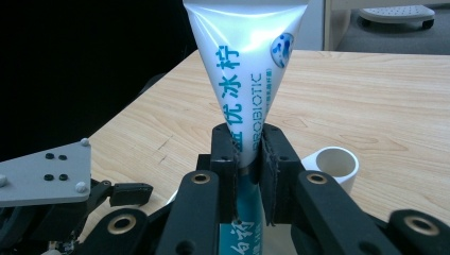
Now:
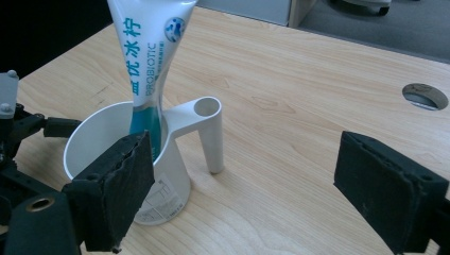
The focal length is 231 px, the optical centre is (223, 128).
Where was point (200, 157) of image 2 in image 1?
hidden
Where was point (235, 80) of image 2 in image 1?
[311, 117]
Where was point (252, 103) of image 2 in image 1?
[343, 143]
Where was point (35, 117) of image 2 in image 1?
[103, 185]
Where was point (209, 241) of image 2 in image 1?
out of view
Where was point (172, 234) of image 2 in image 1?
out of view
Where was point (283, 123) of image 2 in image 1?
[397, 166]
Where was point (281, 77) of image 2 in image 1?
[369, 107]
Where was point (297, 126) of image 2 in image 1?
[420, 168]
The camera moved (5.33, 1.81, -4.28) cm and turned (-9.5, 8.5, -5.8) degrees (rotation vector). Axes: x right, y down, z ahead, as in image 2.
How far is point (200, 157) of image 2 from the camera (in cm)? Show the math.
Match in image 1: hidden, so can't triangulate
Estimated depth ≈ 26.3 cm
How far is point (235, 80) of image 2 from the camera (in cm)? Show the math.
Match in image 1: (311, 117)
Lens distortion: small
Without the rotation = (311, 117) rotated by (9.5, -8.5, 5.8) degrees = (277, 86)
Parallax in x = 277 - 235 = 42 px
Pixels from centre = 277 - 223 = 54 px
Depth = (focal length * move right - pixels from centre * move ahead) / parallax = (231 * 5.33 - 54 * (-4.28)) / 42 = (1231.23 - (-231.12)) / 42 = 1462.35 / 42 = 34.8 cm
